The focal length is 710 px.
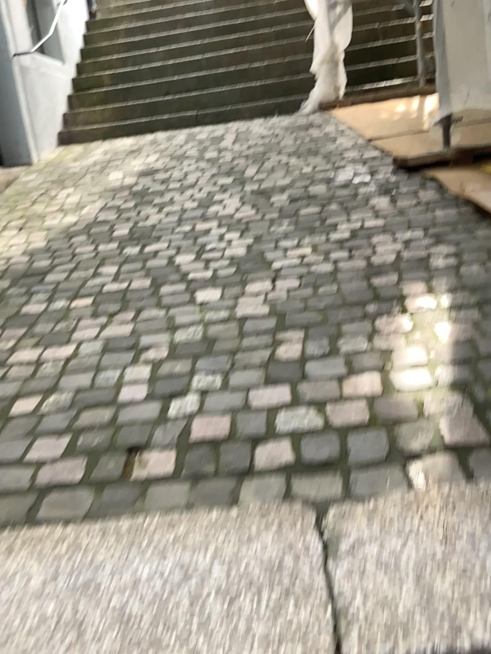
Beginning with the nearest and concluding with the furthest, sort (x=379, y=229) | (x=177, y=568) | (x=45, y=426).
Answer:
(x=177, y=568)
(x=45, y=426)
(x=379, y=229)

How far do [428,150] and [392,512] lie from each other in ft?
8.67

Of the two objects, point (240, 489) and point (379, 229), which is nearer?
point (240, 489)

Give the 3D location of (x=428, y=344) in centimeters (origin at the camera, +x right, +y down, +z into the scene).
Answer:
(47, 4, 182)

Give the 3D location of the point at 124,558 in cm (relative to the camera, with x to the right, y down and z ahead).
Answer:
(-20, 39, 121)

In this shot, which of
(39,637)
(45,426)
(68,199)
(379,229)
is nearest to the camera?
(39,637)

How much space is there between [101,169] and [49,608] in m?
3.90

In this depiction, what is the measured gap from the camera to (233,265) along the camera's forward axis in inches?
101

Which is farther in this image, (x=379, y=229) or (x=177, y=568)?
(x=379, y=229)

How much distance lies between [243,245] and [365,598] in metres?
1.85

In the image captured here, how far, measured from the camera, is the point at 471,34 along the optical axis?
3014mm

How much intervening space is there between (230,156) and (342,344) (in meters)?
2.76

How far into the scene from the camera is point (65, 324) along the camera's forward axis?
7.47 ft

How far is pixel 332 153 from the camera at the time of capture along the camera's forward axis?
12.9 ft

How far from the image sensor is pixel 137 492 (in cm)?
138

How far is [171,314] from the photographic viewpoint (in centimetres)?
222

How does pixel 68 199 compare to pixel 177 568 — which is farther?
pixel 68 199

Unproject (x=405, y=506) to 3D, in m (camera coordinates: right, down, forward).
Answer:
(0.27, 0.30, 1.22)

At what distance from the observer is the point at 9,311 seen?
2454 mm

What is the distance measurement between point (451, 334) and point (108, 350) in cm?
95

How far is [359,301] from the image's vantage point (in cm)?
210

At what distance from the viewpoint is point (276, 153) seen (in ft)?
13.7

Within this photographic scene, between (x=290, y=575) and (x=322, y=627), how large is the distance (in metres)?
0.12
